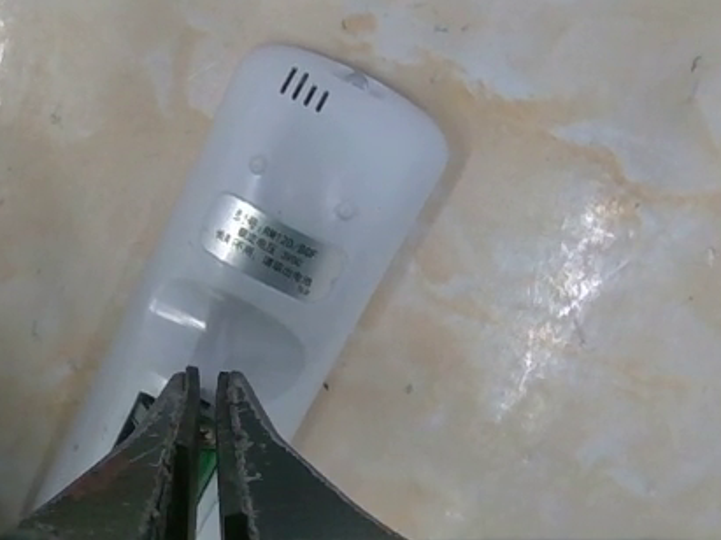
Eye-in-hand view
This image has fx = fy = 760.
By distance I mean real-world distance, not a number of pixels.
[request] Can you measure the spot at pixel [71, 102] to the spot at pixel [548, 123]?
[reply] 100 mm.
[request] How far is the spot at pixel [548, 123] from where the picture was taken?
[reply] 160 mm.
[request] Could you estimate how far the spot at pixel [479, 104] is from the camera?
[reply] 160 mm.
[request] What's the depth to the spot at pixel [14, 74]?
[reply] 157 mm.
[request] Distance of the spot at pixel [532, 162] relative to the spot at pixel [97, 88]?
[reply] 93 mm.
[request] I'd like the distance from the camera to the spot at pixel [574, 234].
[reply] 165 mm.
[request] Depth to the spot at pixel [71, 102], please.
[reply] 159 mm.
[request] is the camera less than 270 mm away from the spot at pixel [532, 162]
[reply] Yes.
